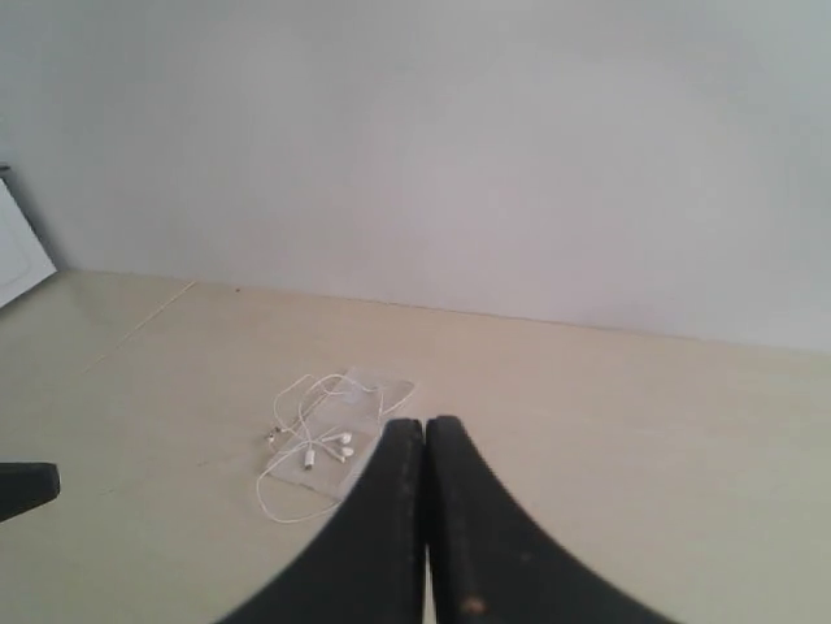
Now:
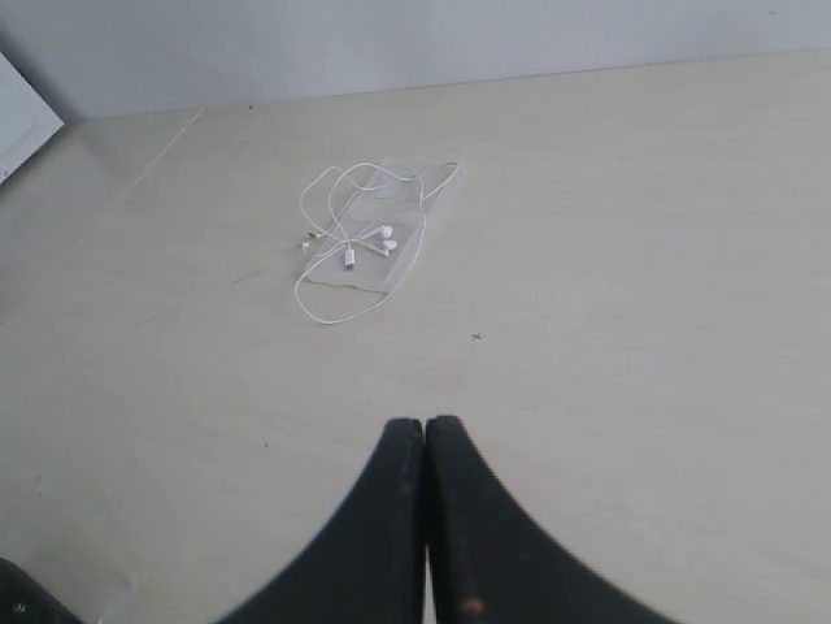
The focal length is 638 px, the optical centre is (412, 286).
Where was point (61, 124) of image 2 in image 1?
[54, 270]
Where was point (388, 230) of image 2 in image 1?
[348, 437]
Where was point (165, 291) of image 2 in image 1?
[130, 463]
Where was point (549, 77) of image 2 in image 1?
[500, 319]
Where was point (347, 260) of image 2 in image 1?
[307, 460]
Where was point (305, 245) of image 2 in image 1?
[271, 439]
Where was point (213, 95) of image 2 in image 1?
[206, 273]
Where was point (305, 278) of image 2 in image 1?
[267, 474]
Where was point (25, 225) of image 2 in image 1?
[0, 366]
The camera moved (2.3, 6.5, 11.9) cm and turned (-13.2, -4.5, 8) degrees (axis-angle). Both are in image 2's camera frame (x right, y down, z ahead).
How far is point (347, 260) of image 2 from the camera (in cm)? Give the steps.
Match in image 1: (307, 460)
Lens distortion: small
Corrected for the turn = (307, 460) rotated by (13.2, 4.5, -8) degrees = (375, 317)
Shift in y = 317 - 260 = 57 px
Pixels from centre = 317 - 286 = 31 px
Depth = (focal length * move down - pixels from centre * move ahead) / shift = (638 * 6.5 - 31 * 11.9) / 57 = (4147 - 368.9) / 57 = 3778.1 / 57 = 66.3 cm
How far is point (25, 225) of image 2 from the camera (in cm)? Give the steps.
Match in image 1: (0, 366)
Lens distortion: small
Corrected for the turn = (0, 366) rotated by (13.2, 4.5, -8) degrees = (76, 269)
Shift in x = 76 - 25 = 51 px
Pixels from centre = 76 - 412 = -336 px
Depth = (focal length * move right - pixels from centre * move ahead) / shift = (638 * 2.3 - (-336) * 11.9) / 51 = (1467.4 - (-3998.4)) / 51 = 5465.8 / 51 = 107.2 cm
